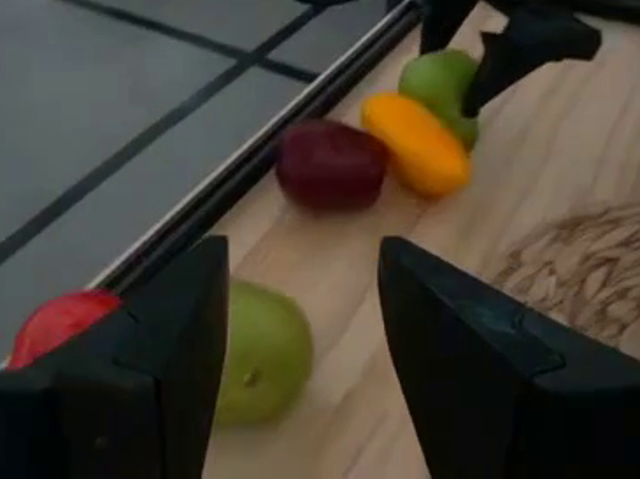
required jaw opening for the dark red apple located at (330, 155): 7.8 cm
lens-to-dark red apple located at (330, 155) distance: 40.7 cm
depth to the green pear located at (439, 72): 45.6 cm
